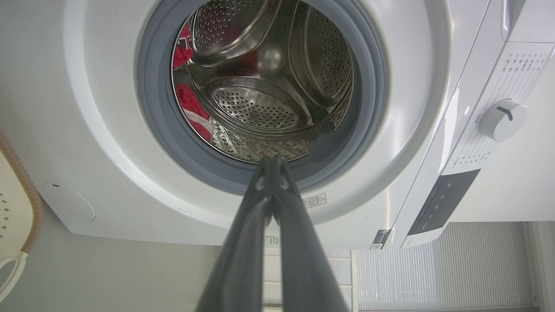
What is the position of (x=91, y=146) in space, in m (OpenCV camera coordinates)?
(-0.293, -0.006, 0.333)

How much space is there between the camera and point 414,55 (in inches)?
10.17

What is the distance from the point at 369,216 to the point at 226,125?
51.1 cm

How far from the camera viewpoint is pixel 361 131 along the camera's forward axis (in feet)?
1.033

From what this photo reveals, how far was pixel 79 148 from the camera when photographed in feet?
1.108

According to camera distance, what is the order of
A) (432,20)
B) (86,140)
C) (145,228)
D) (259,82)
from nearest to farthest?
(432,20) → (86,140) → (145,228) → (259,82)

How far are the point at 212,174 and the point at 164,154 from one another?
8.5 cm

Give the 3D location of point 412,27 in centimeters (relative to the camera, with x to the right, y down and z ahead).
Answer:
(15.9, -14.3, 24.2)

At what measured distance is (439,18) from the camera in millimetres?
226

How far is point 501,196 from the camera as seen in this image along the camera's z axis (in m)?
0.419

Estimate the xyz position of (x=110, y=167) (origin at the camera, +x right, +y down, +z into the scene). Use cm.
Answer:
(-27.8, 2.9, 35.5)

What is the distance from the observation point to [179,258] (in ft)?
3.427

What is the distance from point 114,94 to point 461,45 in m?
0.453

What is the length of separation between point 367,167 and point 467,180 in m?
0.184

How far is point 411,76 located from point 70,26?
0.425m

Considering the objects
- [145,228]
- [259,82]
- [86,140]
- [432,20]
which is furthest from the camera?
[259,82]

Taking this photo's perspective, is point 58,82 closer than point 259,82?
Yes

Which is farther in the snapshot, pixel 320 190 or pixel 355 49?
pixel 320 190

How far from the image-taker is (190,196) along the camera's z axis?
1.346 feet

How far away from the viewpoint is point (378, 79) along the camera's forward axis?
274mm

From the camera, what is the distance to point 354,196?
1.257ft

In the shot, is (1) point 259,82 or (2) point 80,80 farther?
(1) point 259,82

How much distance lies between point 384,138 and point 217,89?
53.4 centimetres
